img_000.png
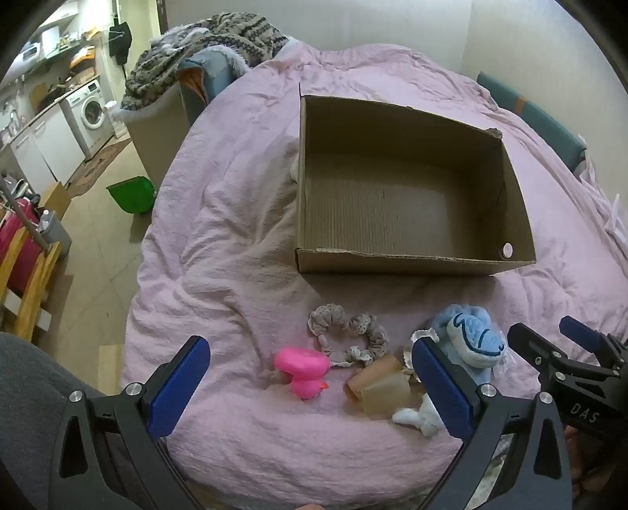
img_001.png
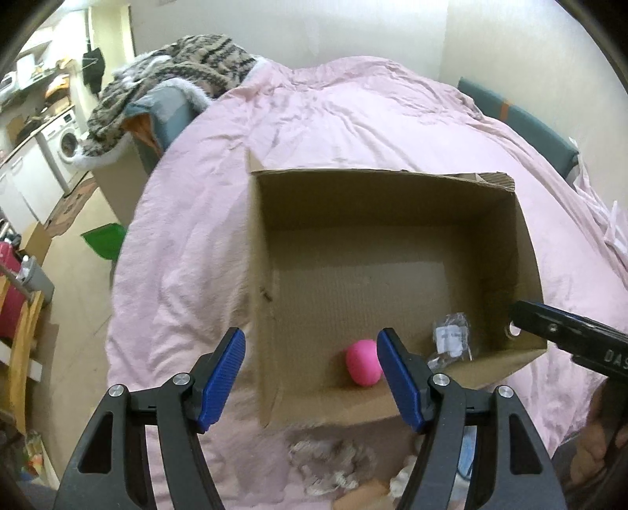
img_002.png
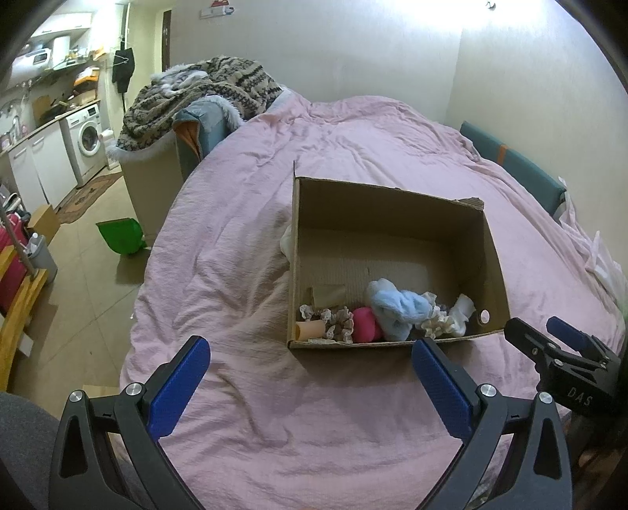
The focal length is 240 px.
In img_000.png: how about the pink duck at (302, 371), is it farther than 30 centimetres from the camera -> no
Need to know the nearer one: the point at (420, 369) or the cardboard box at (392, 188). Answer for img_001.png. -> the point at (420, 369)
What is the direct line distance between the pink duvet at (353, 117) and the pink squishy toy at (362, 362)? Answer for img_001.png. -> 77.7 centimetres
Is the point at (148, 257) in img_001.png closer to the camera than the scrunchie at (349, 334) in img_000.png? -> no
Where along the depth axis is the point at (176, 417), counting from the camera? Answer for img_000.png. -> 6.8 centimetres
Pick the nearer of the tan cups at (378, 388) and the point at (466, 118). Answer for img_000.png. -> the tan cups at (378, 388)
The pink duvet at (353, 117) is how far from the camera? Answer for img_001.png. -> 69.6 centimetres
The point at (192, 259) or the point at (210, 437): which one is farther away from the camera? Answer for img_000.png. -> the point at (192, 259)
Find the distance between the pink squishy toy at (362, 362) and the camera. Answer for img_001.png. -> 19.8 centimetres
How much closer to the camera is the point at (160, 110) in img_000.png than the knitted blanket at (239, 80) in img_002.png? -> 13.6 centimetres
